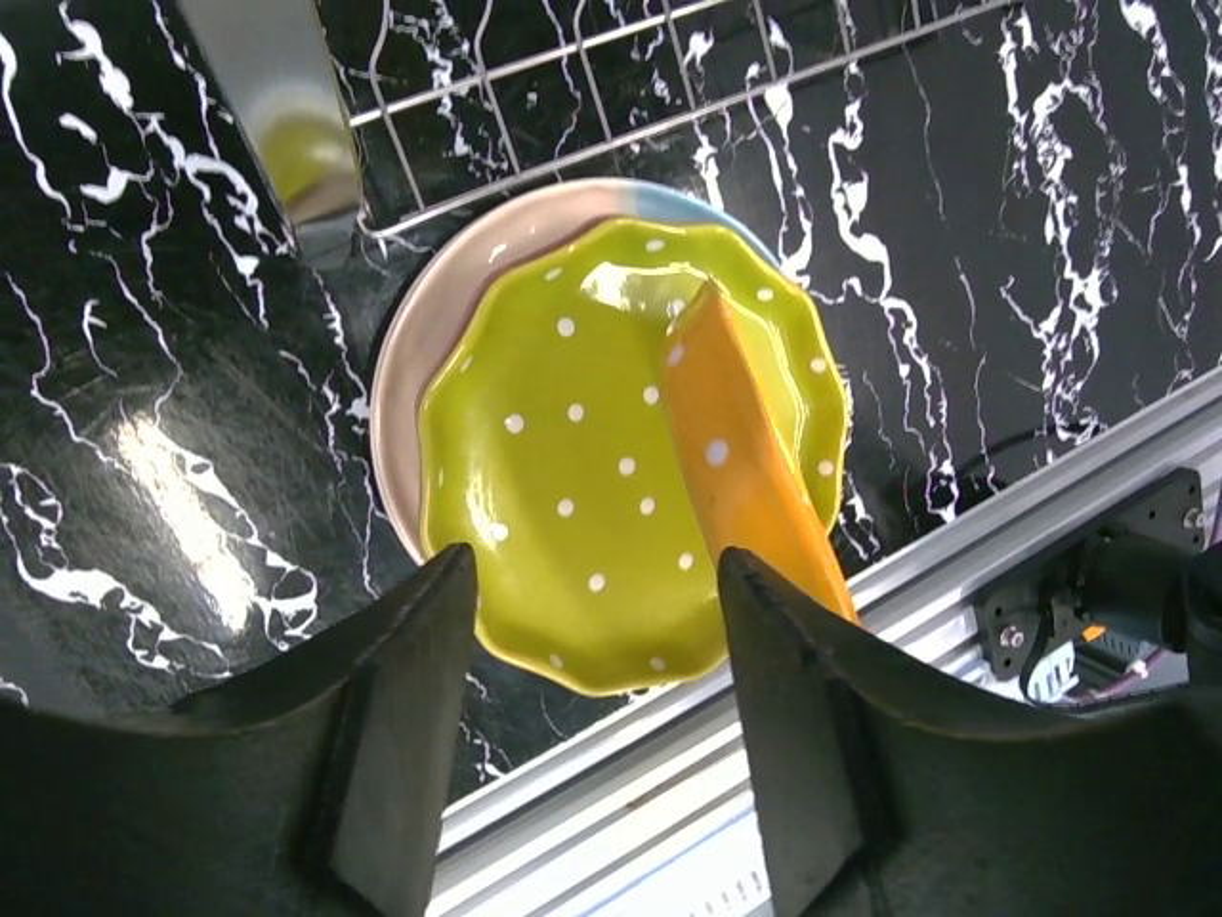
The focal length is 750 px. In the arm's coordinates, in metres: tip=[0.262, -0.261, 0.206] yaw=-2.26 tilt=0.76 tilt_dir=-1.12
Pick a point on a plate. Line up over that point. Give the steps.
Plate: pixel (554, 476)
Spot straight below the gripper: (468, 451)
Gap right in the image ≈ 0.035 m
Gap up in the image ≈ -0.013 m
Image right, in the arm's axes = (cos(yaw), sin(yaw)) = (cos(-2.26), sin(-2.26)) = (-0.636, -0.772)
Image up, in the arm's axes = (-sin(yaw), cos(yaw)) = (0.772, -0.636)
Move = gap right × image right + gap up × image up = 0.035 × (-0.636, -0.772) + (-0.013) × (0.772, -0.636) = (-0.032, -0.019) m
Target = tip + move = (0.262, -0.261) + (-0.032, -0.019) = (0.230, -0.280) m
Distance to move = √((-0.032)² + (-0.019)²) = 0.037 m
Lined up before moving (within 0.02 m)? 0.037 ≥ 0.02, so no
